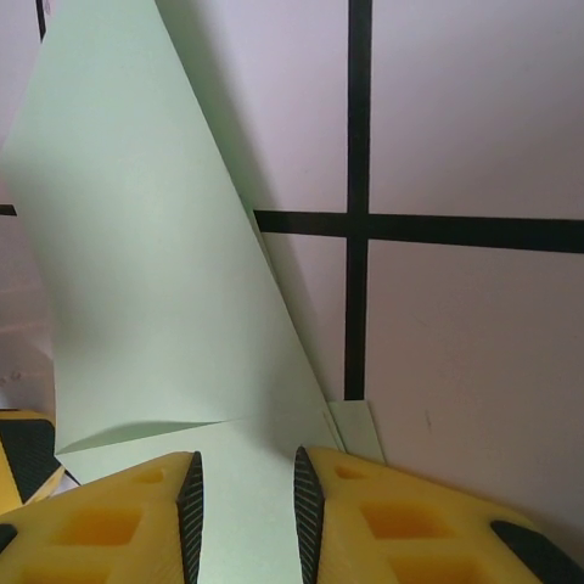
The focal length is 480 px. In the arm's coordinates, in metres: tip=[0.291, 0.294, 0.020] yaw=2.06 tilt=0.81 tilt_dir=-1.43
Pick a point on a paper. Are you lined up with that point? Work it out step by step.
Paper: at (145, 269)
Where the gripper would land, going straight down: (281, 456)
Gap right in the picture ≈ -0.041 m
Gap up in the picture ≈ 0.035 m
Picture right, in the arm's axes = (cos(yaw), sin(yaw)) = (cos(2.06), sin(2.06)) = (-0.470, 0.883)
Picture up, in the arm's axes = (-sin(yaw), cos(yaw)) = (-0.883, -0.470)
Move = gap right × picture right + gap up × picture up = -0.041 × (-0.470, 0.883) + 0.035 × (-0.883, -0.470) = (-0.012, -0.053) m
Goal = tip + move = (0.291, 0.294) + (-0.012, -0.053) = (0.279, 0.241) m
Distance to move = √((-0.012)² + (-0.053)²) = 0.054 m
Lined up (within 0.02 m)? 0.054 ≥ 0.02, so no
